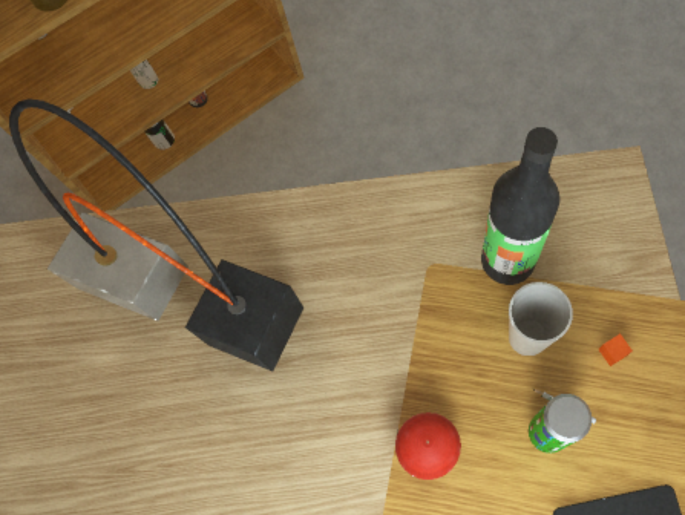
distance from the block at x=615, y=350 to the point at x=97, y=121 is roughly 159 cm
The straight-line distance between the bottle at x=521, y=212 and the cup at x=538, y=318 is 20 cm.
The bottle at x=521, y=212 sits 69 cm from the camera.
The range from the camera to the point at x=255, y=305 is 82 cm.
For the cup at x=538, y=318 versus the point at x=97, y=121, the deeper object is the point at x=97, y=121.
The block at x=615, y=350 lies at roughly 80 cm from the camera.
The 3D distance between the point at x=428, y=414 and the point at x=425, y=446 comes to 4 cm.
